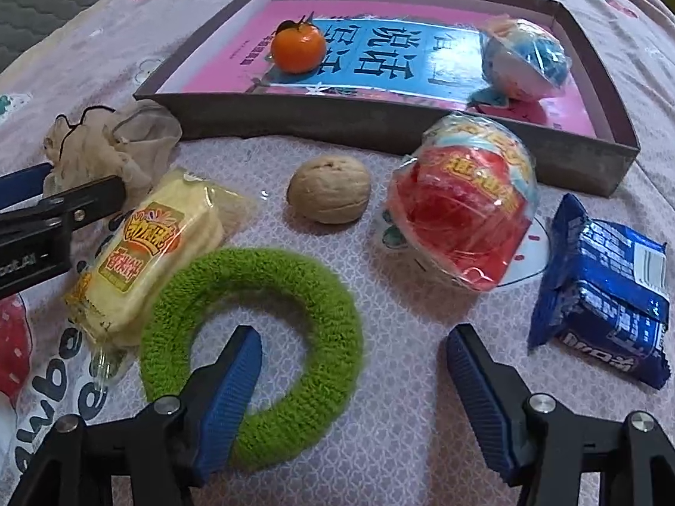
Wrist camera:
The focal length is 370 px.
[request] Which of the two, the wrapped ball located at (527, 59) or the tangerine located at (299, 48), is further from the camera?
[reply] tangerine
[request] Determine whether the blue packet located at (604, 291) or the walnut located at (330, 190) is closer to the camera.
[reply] blue packet
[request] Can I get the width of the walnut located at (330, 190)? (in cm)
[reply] 3.3
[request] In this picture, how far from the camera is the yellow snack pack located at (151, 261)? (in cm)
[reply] 12.3
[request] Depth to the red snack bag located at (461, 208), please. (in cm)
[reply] 11.0
